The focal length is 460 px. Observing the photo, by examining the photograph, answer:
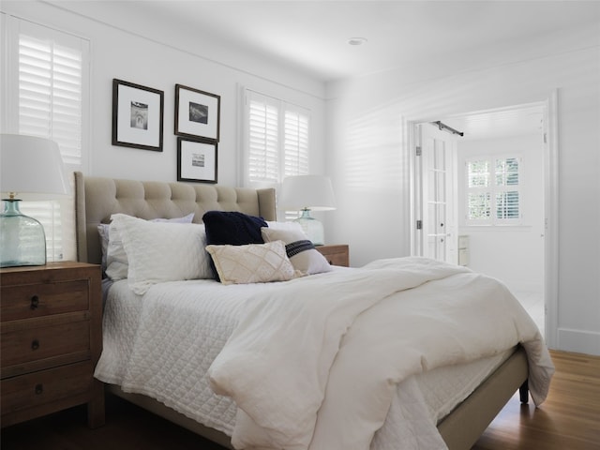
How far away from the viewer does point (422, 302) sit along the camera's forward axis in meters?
1.80

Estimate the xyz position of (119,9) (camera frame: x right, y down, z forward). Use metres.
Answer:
(-1.21, -1.44, 3.10)

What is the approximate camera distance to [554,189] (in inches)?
144

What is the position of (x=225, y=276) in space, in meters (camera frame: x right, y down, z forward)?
(-0.39, 0.26, 2.40)

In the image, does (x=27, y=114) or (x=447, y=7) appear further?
(x=447, y=7)

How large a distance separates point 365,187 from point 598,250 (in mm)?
2061

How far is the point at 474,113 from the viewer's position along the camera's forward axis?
4094 millimetres

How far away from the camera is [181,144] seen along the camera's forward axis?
11.4 ft

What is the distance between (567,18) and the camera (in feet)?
11.2

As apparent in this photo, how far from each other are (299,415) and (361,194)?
11.5 feet

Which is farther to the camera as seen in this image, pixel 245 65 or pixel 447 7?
pixel 245 65

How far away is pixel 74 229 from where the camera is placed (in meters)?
2.67

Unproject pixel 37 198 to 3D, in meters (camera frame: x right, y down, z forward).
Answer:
(-1.40, -0.14, 2.47)

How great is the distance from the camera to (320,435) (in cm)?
139

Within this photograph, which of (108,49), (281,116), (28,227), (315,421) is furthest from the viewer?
(281,116)

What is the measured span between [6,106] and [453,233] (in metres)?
4.39

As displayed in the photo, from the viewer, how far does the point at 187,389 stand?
6.27ft

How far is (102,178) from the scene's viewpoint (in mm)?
2869

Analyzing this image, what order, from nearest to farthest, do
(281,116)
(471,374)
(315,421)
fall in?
(315,421), (471,374), (281,116)

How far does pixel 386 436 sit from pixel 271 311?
1.77 ft

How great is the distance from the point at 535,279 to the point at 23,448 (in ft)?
22.3

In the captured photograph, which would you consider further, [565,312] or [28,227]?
[565,312]

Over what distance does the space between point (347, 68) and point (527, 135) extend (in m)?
3.88
